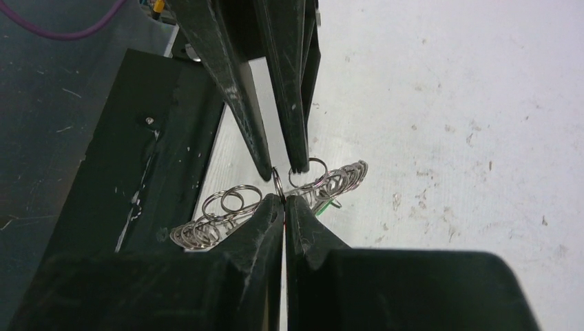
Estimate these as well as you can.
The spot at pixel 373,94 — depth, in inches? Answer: 15.4 in
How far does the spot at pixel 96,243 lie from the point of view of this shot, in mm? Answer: 310 mm
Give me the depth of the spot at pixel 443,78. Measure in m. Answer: 0.410 m
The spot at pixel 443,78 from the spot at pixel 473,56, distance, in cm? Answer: 6.4 cm
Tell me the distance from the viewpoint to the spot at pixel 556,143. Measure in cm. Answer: 40.1 cm
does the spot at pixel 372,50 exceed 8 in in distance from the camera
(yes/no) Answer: Yes
